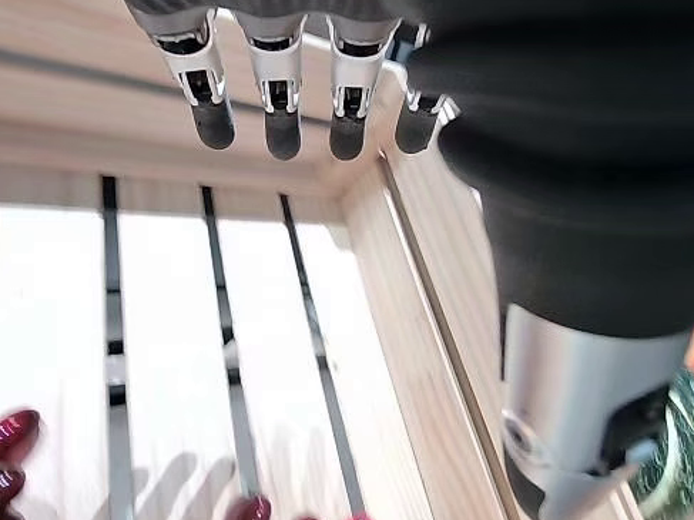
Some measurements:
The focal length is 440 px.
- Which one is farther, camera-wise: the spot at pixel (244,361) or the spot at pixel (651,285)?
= spot at pixel (244,361)
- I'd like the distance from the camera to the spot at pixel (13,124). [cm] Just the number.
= 27.4
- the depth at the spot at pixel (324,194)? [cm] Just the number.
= 42.7
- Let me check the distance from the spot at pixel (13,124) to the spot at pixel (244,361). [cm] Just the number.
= 21.7
